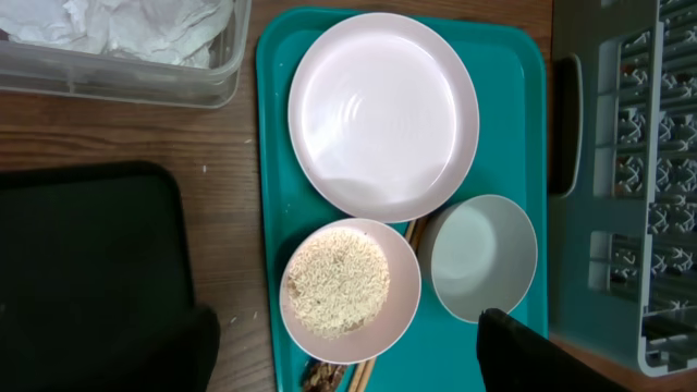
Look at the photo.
### Where along the depth axis is point (210, 260), counting from the camera, in inches? Reply in plain English.
The distance between the lens and point (210, 260) is 11.7 in.

### Where along the depth axis is point (359, 303), counting from the camera, in inches? Reply in plain English.
The distance between the lens and point (359, 303) is 12.6 in.

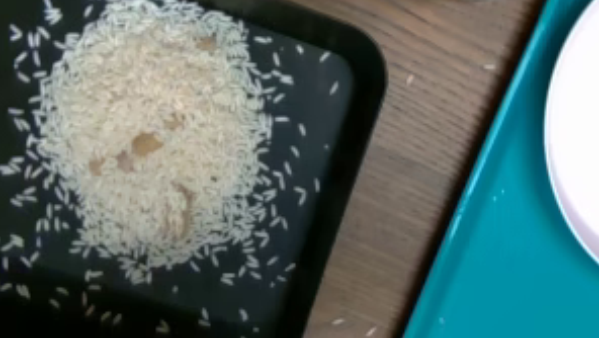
### Where along the depth axis is point (383, 126), counting from the camera, in inches? Reply in plain English.
The distance between the lens and point (383, 126) is 13.3 in.

### Where along the depth axis is point (519, 108), counting from the camera, in inches? Reply in plain English.
The distance between the lens and point (519, 108) is 13.1 in.

